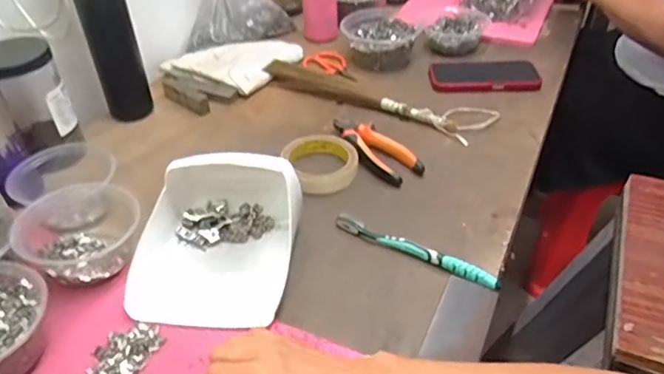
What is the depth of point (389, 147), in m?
0.69
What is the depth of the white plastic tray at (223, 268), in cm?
53.9
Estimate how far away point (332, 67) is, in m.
0.90
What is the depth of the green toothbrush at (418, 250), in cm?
56.3
